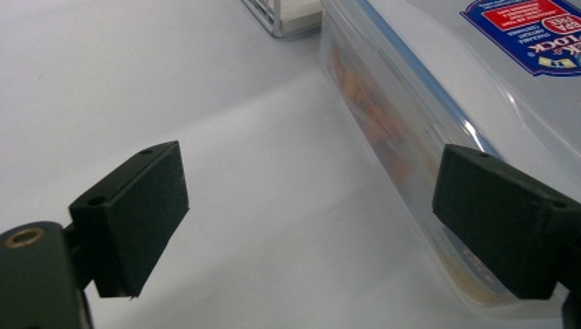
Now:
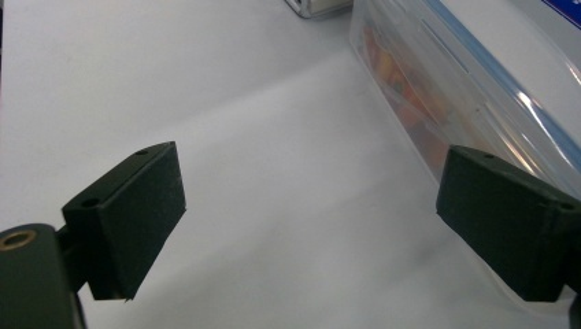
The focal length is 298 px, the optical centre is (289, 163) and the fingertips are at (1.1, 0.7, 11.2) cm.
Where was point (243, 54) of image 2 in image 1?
[219, 71]
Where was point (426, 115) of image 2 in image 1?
[387, 133]
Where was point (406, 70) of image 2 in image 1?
[367, 91]
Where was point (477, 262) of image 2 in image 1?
[437, 270]
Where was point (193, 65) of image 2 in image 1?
[171, 81]
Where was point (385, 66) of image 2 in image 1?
[351, 86]
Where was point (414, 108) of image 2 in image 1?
[376, 126]
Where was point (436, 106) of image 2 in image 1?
[393, 125]
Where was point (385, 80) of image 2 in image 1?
[351, 98]
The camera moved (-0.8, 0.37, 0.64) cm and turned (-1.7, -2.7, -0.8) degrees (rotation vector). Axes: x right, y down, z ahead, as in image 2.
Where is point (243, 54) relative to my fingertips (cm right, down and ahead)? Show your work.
In image 1: (219, 71)
Lens distortion: small
Without the rotation = (219, 71) rotated by (1.7, 2.7, 0.8) degrees = (234, 61)
Parallax in x = 234 − 243 = -9 px, too small to triangulate
Depth by eye ≈ 19.5 cm
Right of the camera = (x − centre x) × depth / focal length = (243 − 289) × 19.5 / 298 = -3.0 cm
Down from the camera = (y − centre y) × depth / focal length = (54 − 163) × 19.5 / 298 = -7.1 cm
From the fingertips = (right, down, depth) − fingertips = (-3.0, -7.1, 19.5) − (1.1, 0.7, 11.2) = (-4.1, -7.8, 8.3) cm
Would the fingertips close on that exact spot? no
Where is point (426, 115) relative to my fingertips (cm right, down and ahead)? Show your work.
In image 1: (387, 133)
Lens distortion: small
Without the rotation = (387, 133) rotated by (1.7, 2.7, 0.8) degrees = (404, 125)
Parallax in x = 404 − 426 = -22 px
Pixels from centre = 404 − 289 = 115 px
Depth = (focal length × move right − pixels from centre × move ahead) / parallax = (298 × (-0.8) − 115 × 0.64) / (-22) = (-238.4 − 73.6) / (-22) = -312 / (-22) = 14.2 cm
Right of the camera = (x − centre x) × depth / focal length = (426 − 289) × 14.2 / 298 = 6.5 cm
Down from the camera = (y − centre y) × depth / focal length = (115 − 163) × 14.2 / 298 = -2.3 cm
From the fingertips = (right, down, depth) − fingertips = (6.5, -2.3, 14.2) − (1.1, 0.7, 11.2) = (5.4, -3.0, 3.0) cm
Would the fingertips close on that exact spot? no
